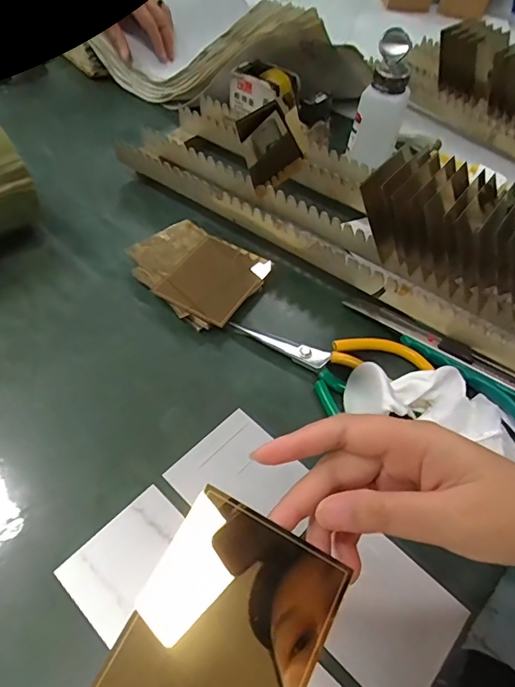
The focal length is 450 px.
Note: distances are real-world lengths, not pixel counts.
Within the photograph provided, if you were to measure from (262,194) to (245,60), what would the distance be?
22.8cm

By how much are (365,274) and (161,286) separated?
19.0 cm

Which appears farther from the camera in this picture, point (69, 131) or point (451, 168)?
point (69, 131)

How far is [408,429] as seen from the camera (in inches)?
8.57

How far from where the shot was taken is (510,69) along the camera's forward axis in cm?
62.0

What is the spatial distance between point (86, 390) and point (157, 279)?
121 millimetres

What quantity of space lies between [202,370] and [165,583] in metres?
0.19

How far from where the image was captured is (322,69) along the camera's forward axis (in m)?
0.57

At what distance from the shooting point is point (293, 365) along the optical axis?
39.2 centimetres

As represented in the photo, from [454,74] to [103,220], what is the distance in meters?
0.52

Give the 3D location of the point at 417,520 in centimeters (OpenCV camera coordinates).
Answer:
(7.2, 8.0, 20.3)

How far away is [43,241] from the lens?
0.47 meters

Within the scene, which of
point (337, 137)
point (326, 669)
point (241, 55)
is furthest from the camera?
point (337, 137)

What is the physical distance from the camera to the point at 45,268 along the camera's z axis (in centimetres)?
44.9

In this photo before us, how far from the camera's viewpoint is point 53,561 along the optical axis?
11.38 inches

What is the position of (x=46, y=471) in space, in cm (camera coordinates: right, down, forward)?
(-15.3, 9.3, 32.6)

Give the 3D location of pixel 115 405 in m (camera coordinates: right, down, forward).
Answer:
(-0.116, 0.050, 0.368)

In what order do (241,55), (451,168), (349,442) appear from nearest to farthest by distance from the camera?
(349,442) → (451,168) → (241,55)

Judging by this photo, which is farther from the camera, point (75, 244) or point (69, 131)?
point (69, 131)

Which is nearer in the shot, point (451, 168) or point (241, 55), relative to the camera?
point (451, 168)

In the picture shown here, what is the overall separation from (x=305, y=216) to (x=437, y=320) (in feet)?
0.57

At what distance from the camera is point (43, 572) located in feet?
0.93

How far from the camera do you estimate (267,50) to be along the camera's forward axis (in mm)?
567
